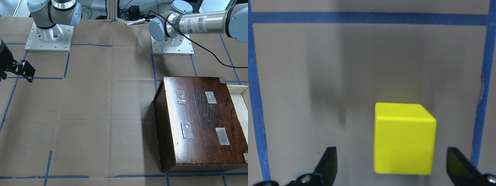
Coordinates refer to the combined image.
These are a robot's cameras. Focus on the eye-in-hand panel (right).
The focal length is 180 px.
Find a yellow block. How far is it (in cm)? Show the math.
Pixel: (404, 139)
Edges: (374, 137), (434, 140)
Apparent size = sqrt((434 - 374)**2 + (140 - 137)**2) = 60 px
Physical size ~ 4.8 cm
Distance from the camera = focal length * physical size / apparent size = 180 * 4.8 / 60 = 14.4 cm
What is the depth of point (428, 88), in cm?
18.5
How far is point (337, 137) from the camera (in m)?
0.197
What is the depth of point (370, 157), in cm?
20.2
